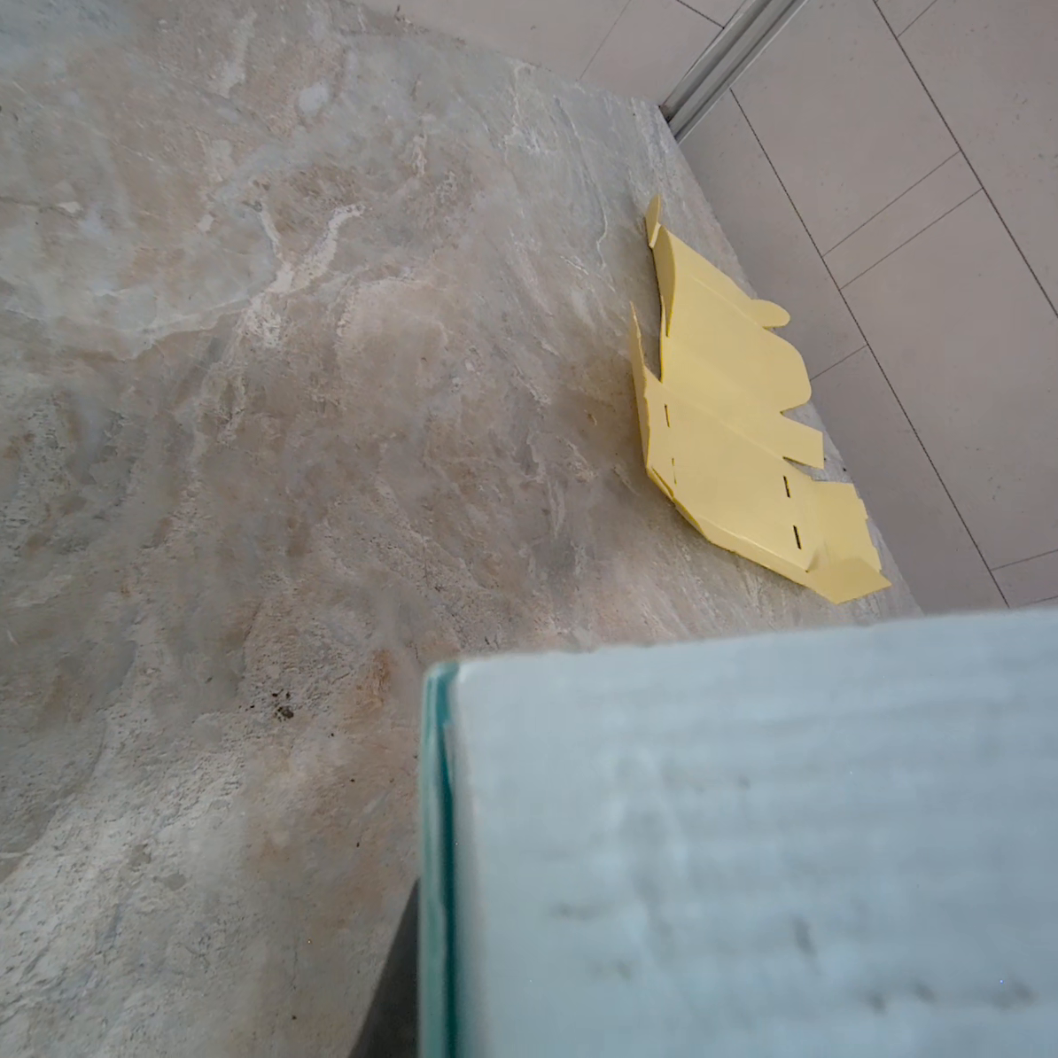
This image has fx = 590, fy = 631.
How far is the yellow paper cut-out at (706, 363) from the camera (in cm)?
46.1
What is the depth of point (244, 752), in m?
0.213
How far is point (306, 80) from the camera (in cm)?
34.8
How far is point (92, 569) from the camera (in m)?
0.206
